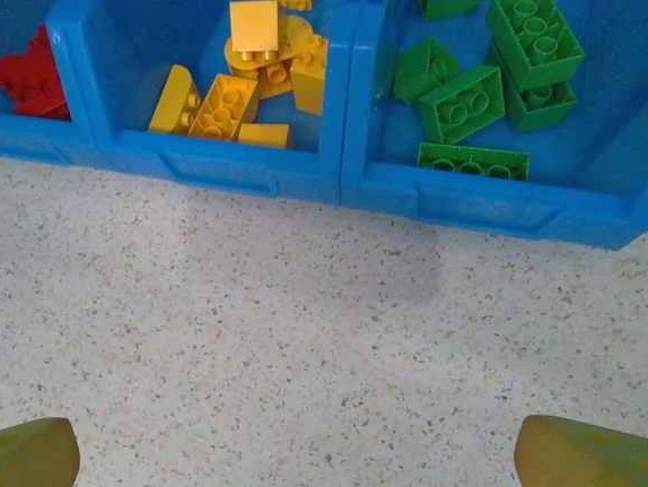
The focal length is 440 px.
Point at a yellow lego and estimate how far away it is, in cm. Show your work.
Position in the image: (180, 101)
Edge pixels: (160, 96), (197, 110)
Apparent span = sqrt((197 - 160)**2 + (110 - 96)**2) = 40 px
Physical span ~ 2.6 cm
Depth = focal length * physical span / apparent span = 440 * 2.6 / 40 = 28.6 cm
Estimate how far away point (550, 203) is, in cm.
21.6
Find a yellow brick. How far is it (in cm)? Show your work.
Position in the image: (253, 135)
Edge pixels: (240, 134), (290, 137)
Apparent span = sqrt((290 - 240)**2 + (137 - 134)**2) = 50 px
Physical span ~ 3.3 cm
Depth = focal length * physical span / apparent span = 440 * 3.3 / 50 = 29.0 cm
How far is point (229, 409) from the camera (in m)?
0.261
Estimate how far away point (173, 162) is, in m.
0.275
